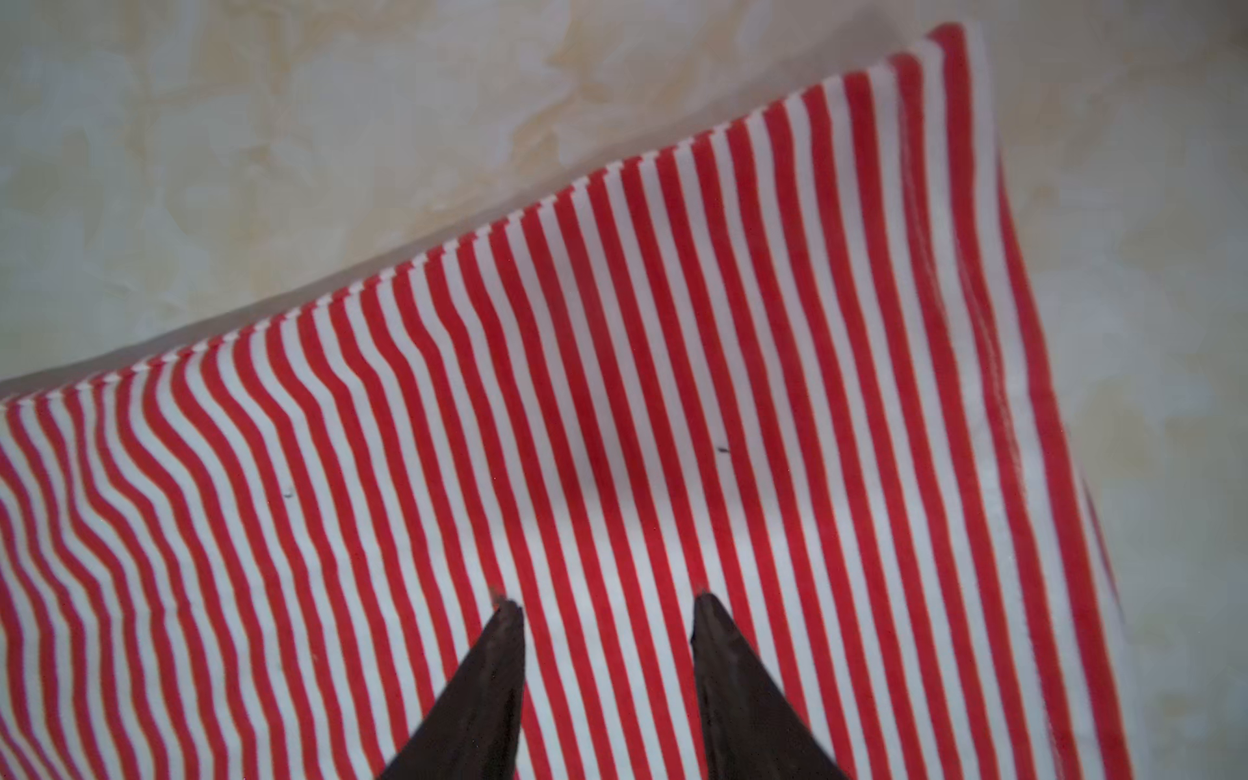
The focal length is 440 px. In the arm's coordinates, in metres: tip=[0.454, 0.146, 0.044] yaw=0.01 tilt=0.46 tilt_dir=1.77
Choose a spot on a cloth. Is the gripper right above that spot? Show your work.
Cloth: pixel (712, 380)
Going straight down, the gripper lands at: (613, 559)
Offset right in the picture ≈ 0.027 m
Offset up in the picture ≈ 0.048 m
Picture right, in the arm's axes = (cos(yaw), sin(yaw)) = (cos(0.01), sin(0.01)) = (1.000, 0.010)
Picture up, in the arm's axes = (-sin(yaw), cos(yaw)) = (-0.010, 1.000)
Move = offset right × picture right + offset up × picture up = 0.027 × (1.000, 0.010) + 0.048 × (-0.010, 1.000) = (0.027, 0.048) m
Target = tip + move = (0.454, 0.146) + (0.027, 0.048) = (0.481, 0.194) m
Length of the move = √(0.027² + 0.048²) = 0.055 m
Lined up (within 0.02 m)? 0.055 ≥ 0.02, so no
